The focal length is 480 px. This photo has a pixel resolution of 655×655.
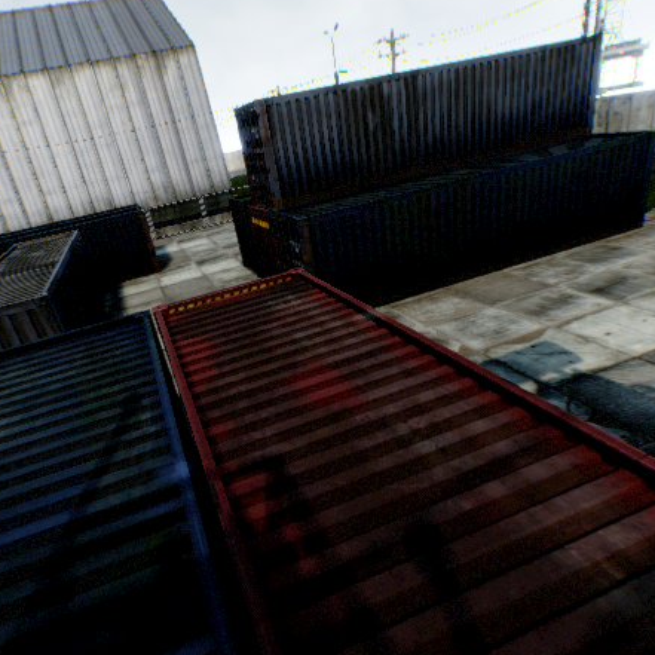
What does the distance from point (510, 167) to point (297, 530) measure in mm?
14523

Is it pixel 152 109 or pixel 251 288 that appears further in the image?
pixel 152 109

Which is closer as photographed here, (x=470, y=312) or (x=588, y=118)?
(x=470, y=312)

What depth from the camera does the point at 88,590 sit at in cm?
262

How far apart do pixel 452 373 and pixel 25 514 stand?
3.77 meters

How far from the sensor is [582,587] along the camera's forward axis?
7.65 ft

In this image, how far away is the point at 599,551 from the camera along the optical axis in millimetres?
2493

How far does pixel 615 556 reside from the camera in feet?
8.11

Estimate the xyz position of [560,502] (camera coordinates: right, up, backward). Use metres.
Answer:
(1.37, -1.05, -2.84)

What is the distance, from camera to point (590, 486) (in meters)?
2.94

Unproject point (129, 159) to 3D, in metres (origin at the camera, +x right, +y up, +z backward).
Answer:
(-14.11, 11.65, -34.10)

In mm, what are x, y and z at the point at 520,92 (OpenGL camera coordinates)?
(6267, 7598, -17412)

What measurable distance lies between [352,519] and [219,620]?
1.03m

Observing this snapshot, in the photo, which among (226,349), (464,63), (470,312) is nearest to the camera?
(226,349)

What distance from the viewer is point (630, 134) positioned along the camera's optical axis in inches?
686

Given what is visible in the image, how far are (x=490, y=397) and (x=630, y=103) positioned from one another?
2892 centimetres

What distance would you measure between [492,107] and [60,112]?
94.7 feet

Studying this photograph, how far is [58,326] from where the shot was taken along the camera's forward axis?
983 cm

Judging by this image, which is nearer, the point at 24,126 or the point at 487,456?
the point at 487,456

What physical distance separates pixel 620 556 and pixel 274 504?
1977mm

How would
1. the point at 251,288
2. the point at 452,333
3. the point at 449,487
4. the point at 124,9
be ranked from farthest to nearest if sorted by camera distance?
the point at 124,9
the point at 452,333
the point at 251,288
the point at 449,487

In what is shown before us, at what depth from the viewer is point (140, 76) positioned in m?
34.1

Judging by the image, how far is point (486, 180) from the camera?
14.8m
